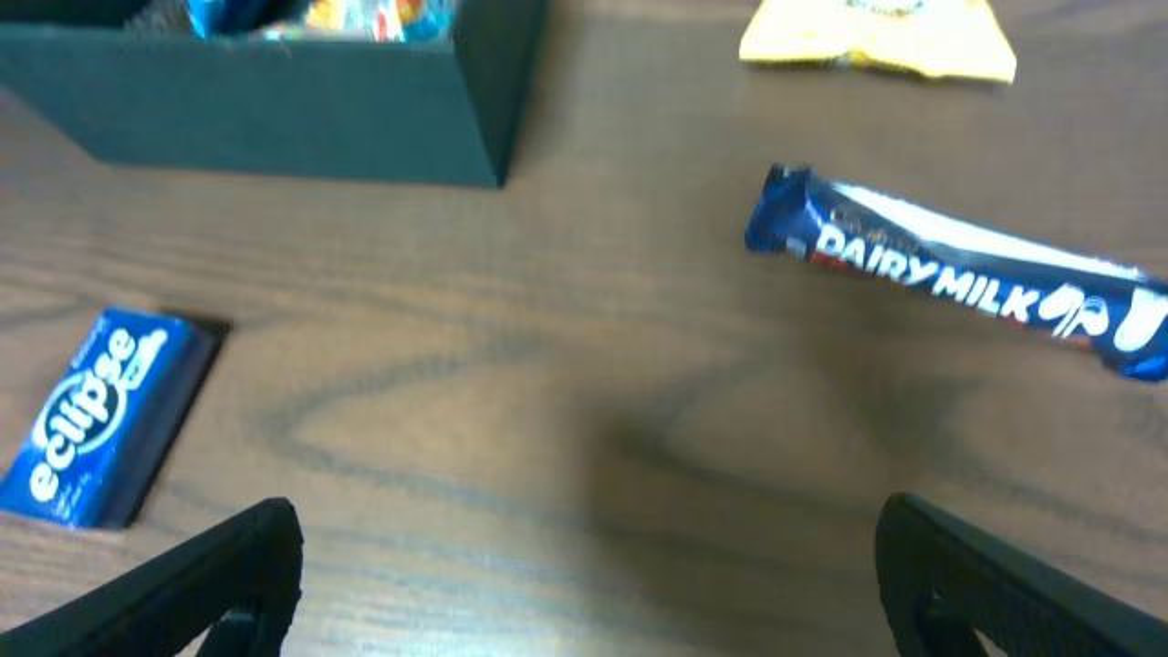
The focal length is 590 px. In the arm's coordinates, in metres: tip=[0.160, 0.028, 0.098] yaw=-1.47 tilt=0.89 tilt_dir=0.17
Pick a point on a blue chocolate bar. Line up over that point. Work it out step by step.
Blue chocolate bar: pixel (106, 422)
Going straight down, the gripper lands at: (607, 580)
Error right in the image ≈ -0.173 m
Error up in the image ≈ 0.048 m
Image right, in the arm's axes = (cos(yaw), sin(yaw)) = (cos(-1.47), sin(-1.47)) = (0.101, -0.995)
Image up, in the arm's axes = (-sin(yaw), cos(yaw)) = (0.995, 0.101)
Move = error right × image right + error up × image up = -0.173 × (0.101, -0.995) + 0.048 × (0.995, 0.101) = (0.030, 0.177) m
Target = tip + move = (0.160, 0.028) + (0.030, 0.177) = (0.190, 0.205) m
Length of the move = √(0.030² + 0.177²) = 0.180 m
Lined up to begin with (within 0.02 m)? 0.180 ≥ 0.02, so no
